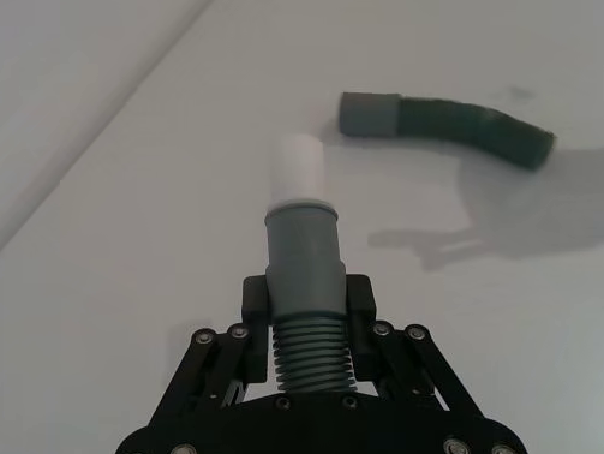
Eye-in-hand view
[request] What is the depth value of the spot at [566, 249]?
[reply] about 271 mm
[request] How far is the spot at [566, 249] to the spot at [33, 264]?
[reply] about 300 mm
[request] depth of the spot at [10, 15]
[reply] about 255 mm
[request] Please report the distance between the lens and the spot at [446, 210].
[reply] about 288 mm
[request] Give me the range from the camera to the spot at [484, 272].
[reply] about 260 mm
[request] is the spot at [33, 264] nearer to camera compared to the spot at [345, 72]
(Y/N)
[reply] Y
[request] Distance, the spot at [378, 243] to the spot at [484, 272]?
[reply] about 59 mm
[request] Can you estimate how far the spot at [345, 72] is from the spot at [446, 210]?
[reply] about 155 mm
